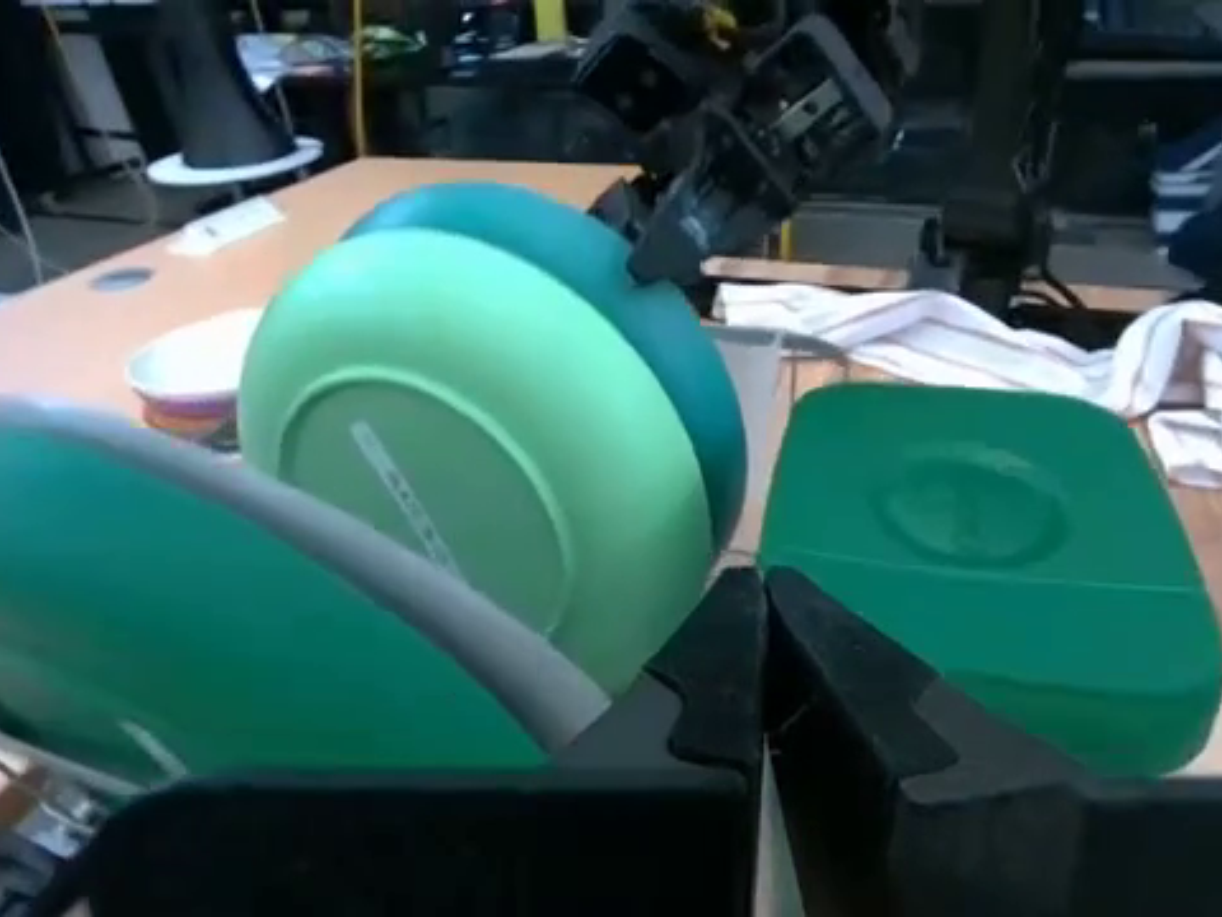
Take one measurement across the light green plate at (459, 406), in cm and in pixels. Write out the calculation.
Physical size: about 21.2 cm
Opposite edges: (280, 294), (709, 564)
Size in pixels = sqrt((709 - 280)^2 + (564 - 294)^2) = 507 px
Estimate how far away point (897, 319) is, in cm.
77.8
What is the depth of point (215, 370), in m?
0.751
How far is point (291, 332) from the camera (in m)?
0.336
